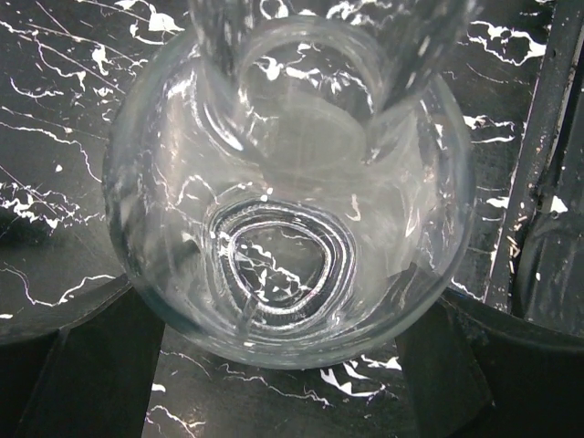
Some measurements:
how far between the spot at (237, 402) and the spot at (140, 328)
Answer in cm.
14.1 cm
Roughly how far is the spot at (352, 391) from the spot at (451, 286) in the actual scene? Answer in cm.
8.9 cm
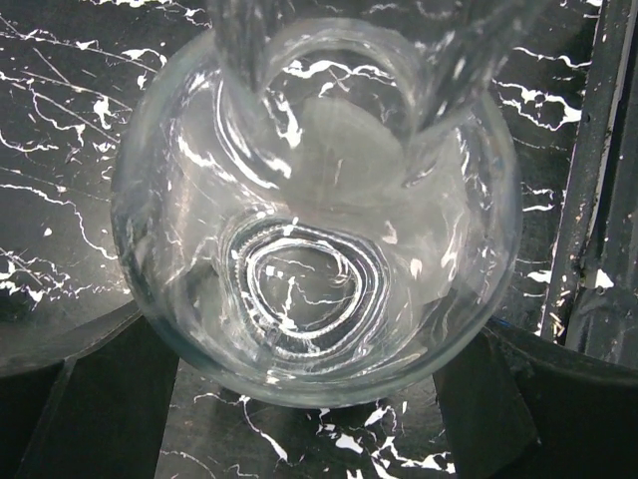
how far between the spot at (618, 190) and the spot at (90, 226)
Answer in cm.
32.1 cm
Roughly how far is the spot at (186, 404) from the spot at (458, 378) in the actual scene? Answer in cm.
15.6 cm
